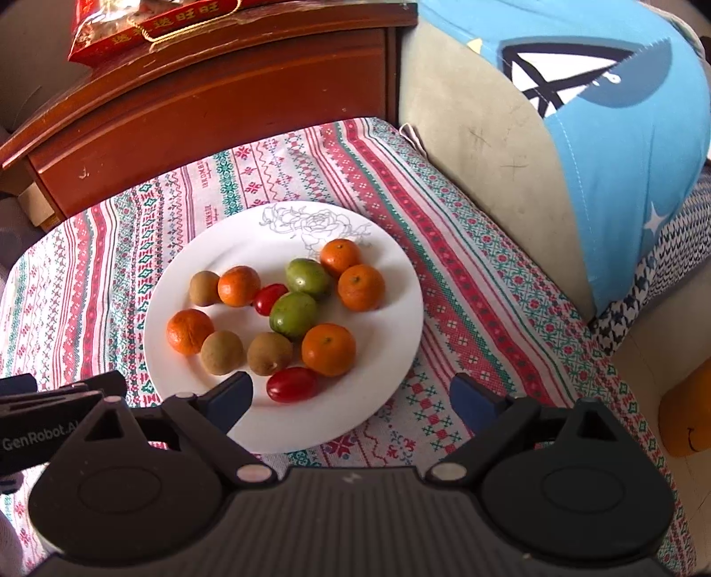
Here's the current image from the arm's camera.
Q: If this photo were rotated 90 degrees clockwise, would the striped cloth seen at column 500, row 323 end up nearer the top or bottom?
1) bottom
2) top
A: 1
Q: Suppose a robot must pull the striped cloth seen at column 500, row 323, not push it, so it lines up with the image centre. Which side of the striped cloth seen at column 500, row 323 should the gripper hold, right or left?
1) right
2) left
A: 2
